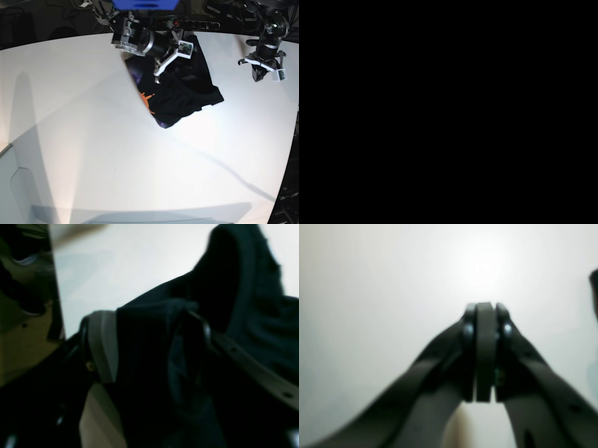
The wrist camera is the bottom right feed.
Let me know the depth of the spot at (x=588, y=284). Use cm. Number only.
20.2
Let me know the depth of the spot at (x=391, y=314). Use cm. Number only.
21.2
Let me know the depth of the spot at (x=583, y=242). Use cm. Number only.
21.0
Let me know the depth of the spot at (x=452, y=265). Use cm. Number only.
21.7
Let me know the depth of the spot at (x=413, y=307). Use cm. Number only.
21.2
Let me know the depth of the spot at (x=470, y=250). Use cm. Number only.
21.8
